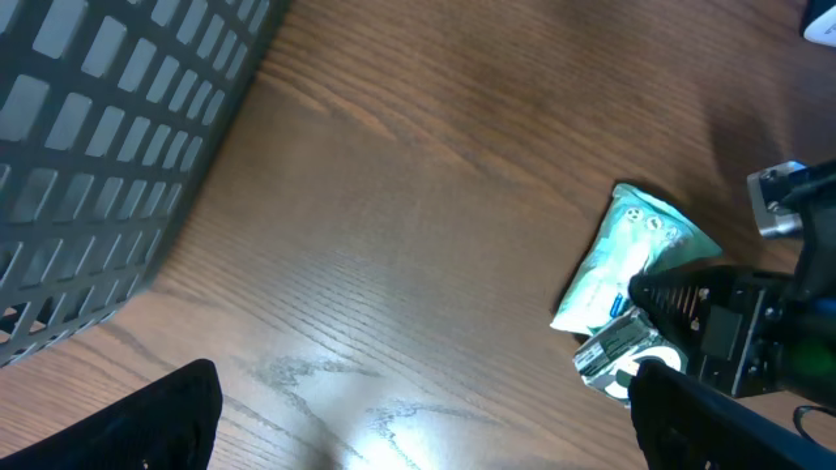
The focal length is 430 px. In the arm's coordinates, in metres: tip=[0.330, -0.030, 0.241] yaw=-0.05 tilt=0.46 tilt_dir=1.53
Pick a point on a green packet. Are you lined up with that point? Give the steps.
Green packet: at (648, 240)
Spot straight below the gripper: (419, 279)
Error right in the picture ≈ 0.168 m
Error up in the picture ≈ 0.034 m
Picture right, in the arm's axes = (cos(yaw), sin(yaw)) = (cos(-0.05), sin(-0.05)) = (0.999, -0.050)
Picture up, in the arm's axes = (-sin(yaw), cos(yaw)) = (0.050, 0.999)
Move = error right × picture right + error up × picture up = 0.168 × (0.999, -0.050) + 0.034 × (0.050, 0.999) = (0.170, 0.026) m
Goal = tip + move = (0.330, -0.030) + (0.170, 0.026) = (0.500, -0.004) m
Distance to move = √(0.170² + 0.026²) = 0.172 m
Lined up (within 0.02 m)? 0.172 ≥ 0.02, so no
